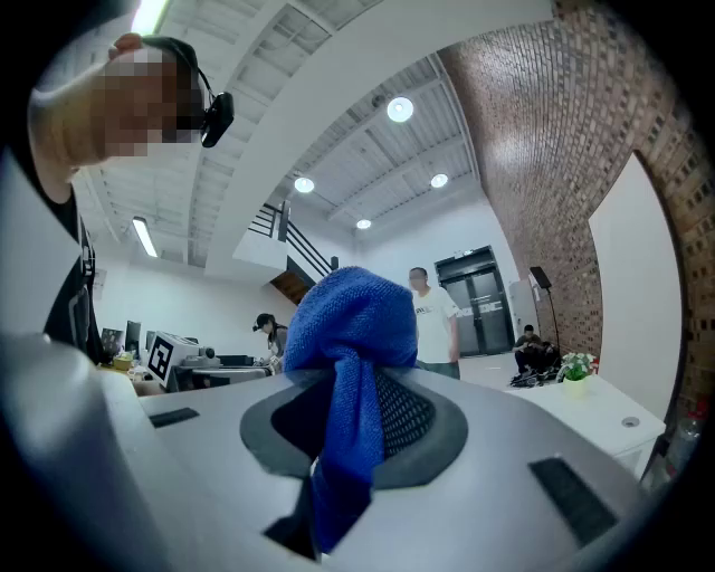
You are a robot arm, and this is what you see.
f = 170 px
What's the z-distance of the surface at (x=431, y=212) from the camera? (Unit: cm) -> 583.0 cm
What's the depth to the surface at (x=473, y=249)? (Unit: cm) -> 476.5 cm
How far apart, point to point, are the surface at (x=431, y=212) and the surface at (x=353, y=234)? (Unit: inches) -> 144.5 in
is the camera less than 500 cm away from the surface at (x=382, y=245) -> no
